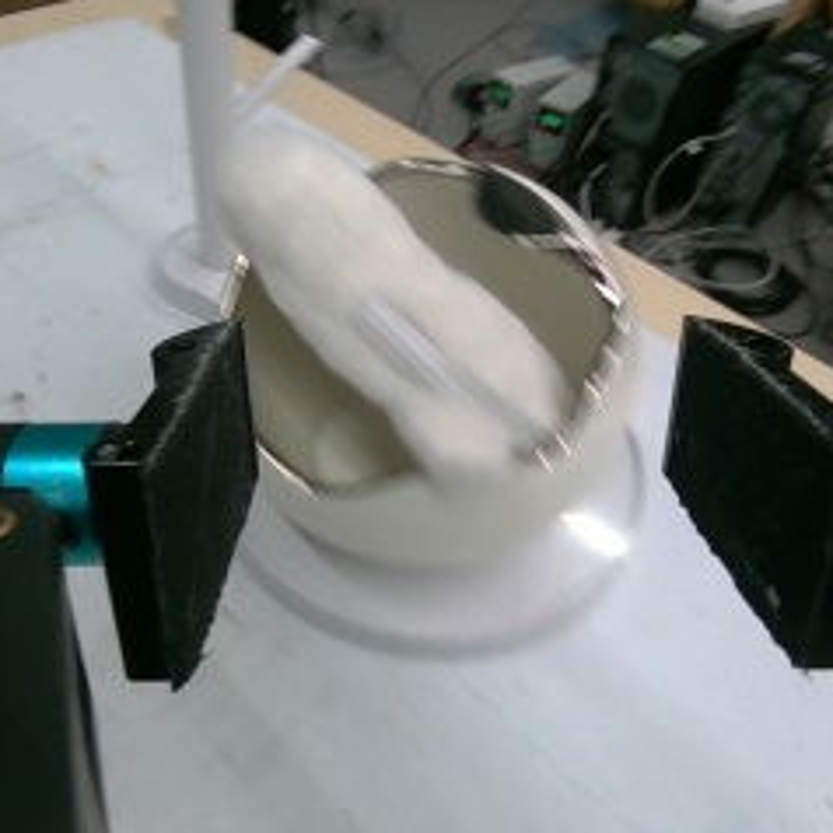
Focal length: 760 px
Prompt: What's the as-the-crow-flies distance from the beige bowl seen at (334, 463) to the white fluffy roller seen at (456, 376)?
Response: 12.2 centimetres

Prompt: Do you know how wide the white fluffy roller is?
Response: 3.6 centimetres

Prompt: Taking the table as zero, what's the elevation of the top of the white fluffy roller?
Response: 14.4 centimetres

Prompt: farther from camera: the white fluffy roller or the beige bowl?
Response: The beige bowl

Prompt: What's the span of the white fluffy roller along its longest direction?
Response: 10.6 centimetres

